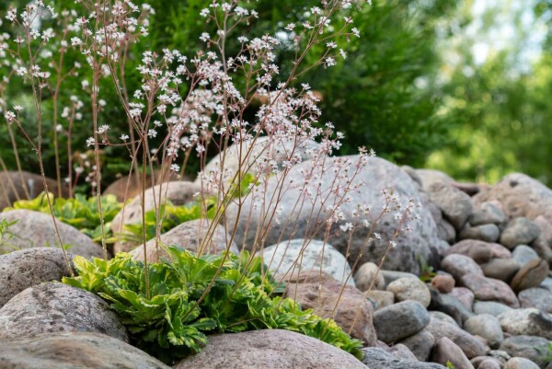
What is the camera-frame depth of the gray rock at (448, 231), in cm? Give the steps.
Edge pixels: (437, 224), (456, 238)
Actual size across the line of sight ≈ 26.4 cm
Size in the image = √((456 - 437)² + (238 - 224)²) = 24 px
Focal length ≈ 740 px
Depth = focal length × actual size / size in the image = 740 × 26.4 / 24 = 814.0 cm
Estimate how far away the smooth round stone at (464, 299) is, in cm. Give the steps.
Edge pixels: (450, 291), (472, 310)
Actual size across the line of sight ≈ 27.0 cm
Size in the image = √((472 - 450)² + (310 - 291)²) = 29 px
Depth = focal length × actual size / size in the image = 740 × 27.0 / 29 = 689.0 cm
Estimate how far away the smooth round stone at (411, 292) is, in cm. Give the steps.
Edge pixels: (386, 287), (431, 297)
Actual size across the line of sight ≈ 38.6 cm
Size in the image = √((431 - 386)² + (297 - 287)²) = 46 px
Depth = focal length × actual size / size in the image = 740 × 38.6 / 46 = 621.0 cm
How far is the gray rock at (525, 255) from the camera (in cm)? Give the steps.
Edge pixels: (514, 259), (533, 249)
Actual size across the line of sight ≈ 23.9 cm
Size in the image = √((533 - 514)² + (259 - 249)²) = 21 px
Depth = focal length × actual size / size in the image = 740 × 23.9 / 21 = 842.2 cm
